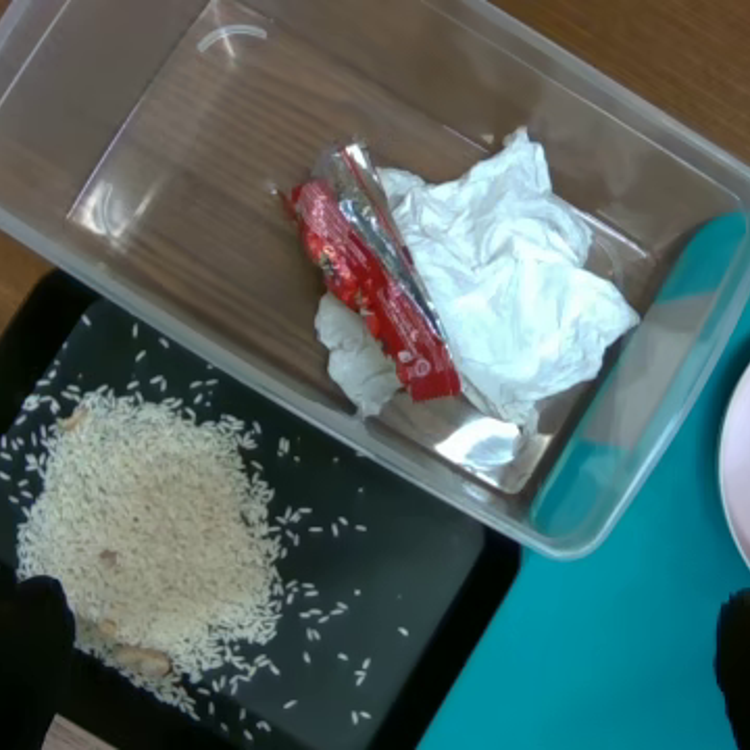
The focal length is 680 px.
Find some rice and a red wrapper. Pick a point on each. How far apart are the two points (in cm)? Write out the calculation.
Rice: at (155, 511), depth ≈ 35.3 cm
Red wrapper: at (363, 271), depth ≈ 32.5 cm
Gap in the image plane ≈ 16.4 cm
Depth gap = 35.3 - 32.5 = 2.8 cm
Total distance = √(gap in the image plane² + depth gap²) = √(16.4² + 2.8²) = 16.6 cm
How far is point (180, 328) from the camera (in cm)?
28.2
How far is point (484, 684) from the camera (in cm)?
35.9
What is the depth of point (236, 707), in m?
0.352
